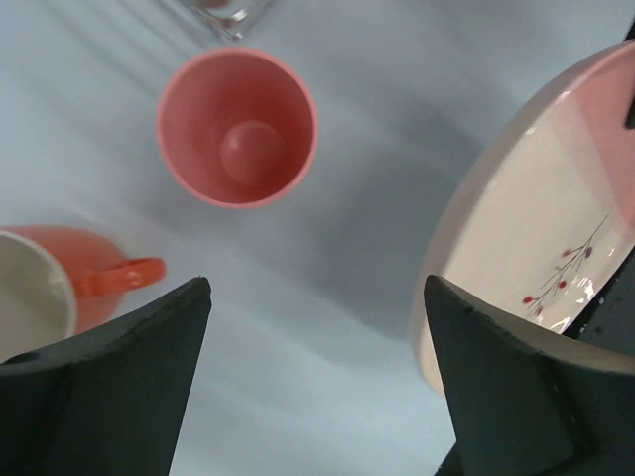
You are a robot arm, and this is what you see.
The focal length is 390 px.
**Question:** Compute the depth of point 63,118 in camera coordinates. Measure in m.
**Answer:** 0.28

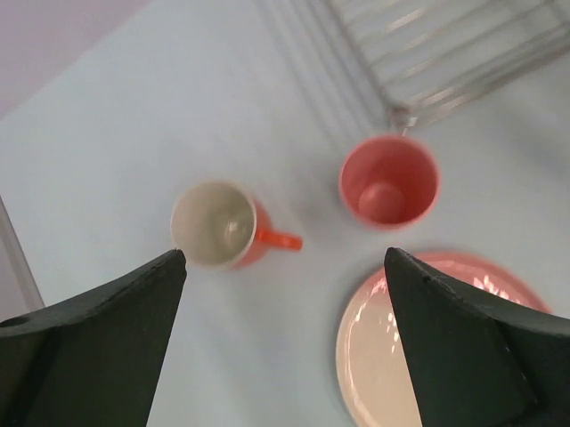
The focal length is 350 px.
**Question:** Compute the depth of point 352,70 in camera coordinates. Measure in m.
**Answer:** 0.41

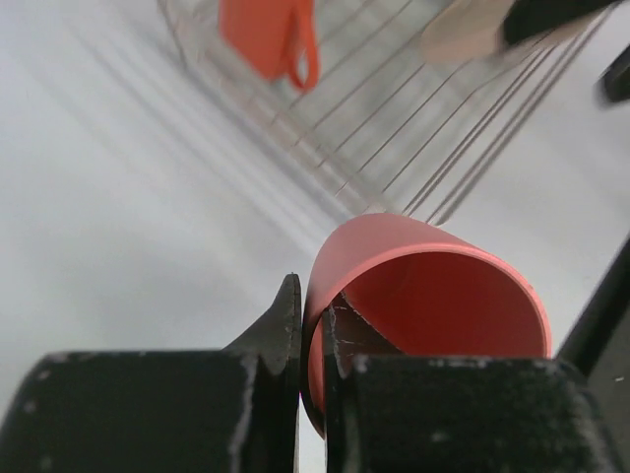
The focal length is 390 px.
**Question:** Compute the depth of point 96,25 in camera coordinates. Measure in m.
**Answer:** 0.36

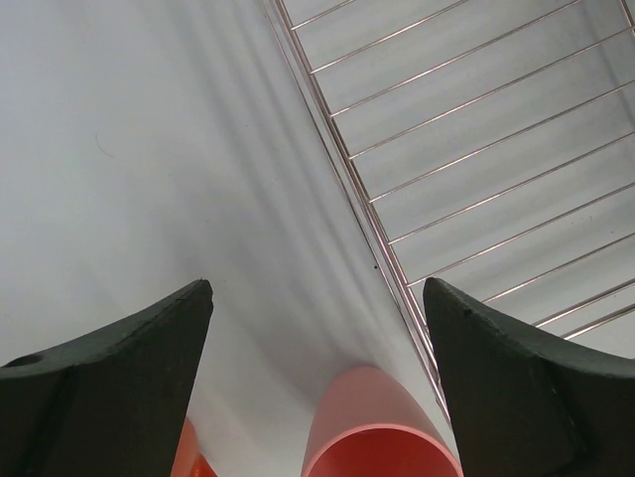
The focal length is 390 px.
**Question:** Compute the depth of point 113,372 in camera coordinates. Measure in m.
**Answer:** 0.08

